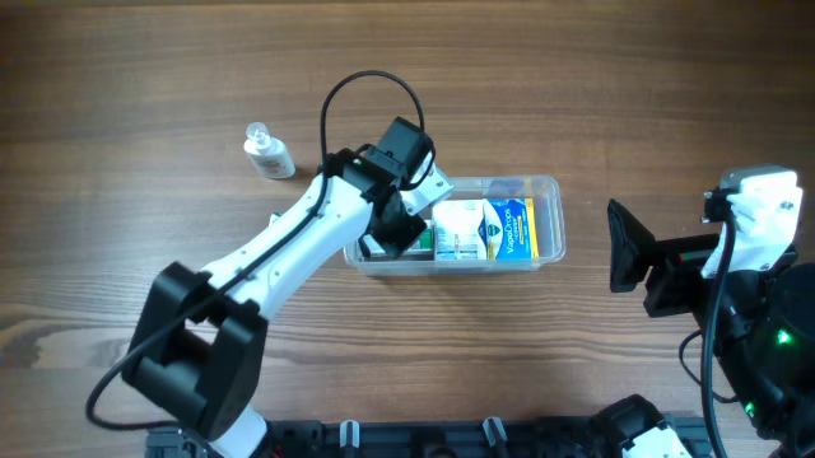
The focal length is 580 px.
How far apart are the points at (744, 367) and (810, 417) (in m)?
0.046
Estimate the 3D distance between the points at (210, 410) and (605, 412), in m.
0.487
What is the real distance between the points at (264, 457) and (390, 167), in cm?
38.5
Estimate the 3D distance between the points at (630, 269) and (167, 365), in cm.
37.1
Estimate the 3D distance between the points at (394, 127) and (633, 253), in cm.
31.4
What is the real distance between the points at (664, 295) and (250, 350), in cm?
31.6
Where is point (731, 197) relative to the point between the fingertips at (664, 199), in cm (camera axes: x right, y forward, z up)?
4.9, -2.0, 0.0
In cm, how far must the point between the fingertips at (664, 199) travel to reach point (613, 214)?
5.4
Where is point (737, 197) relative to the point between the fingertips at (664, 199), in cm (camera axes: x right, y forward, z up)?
5.2, -2.5, 0.0
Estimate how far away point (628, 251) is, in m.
0.443
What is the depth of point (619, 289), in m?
0.483
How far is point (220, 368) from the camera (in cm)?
43.4
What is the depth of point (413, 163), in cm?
67.3
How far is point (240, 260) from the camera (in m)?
0.474
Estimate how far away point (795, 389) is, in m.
0.351
